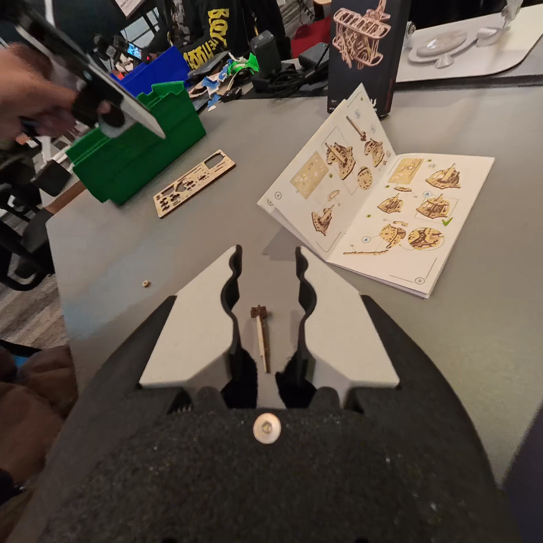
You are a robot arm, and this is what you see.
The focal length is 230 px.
what depth is the surface at 463,114 at
=> around 266mm
Along the viewing direction, how far away is the surface at 280,26?
=> around 1126mm
Depth of the surface at 433,186 from the viewer?
=> around 225mm
Does the surface at 32,69 appear deeper in the image than the surface at 69,126? Write 1 for yes and 0 for no.
=> 0
What is the distance between the camera and the surface at 163,30?
=> around 1047mm
Depth reading at the surface at 234,339?
=> around 75mm
Say how far the surface at 163,30 is from the surface at 433,186.
=> around 1468mm
Give the 3D distance separating the surface at 463,114 and the surface at 69,126.
=> around 482mm
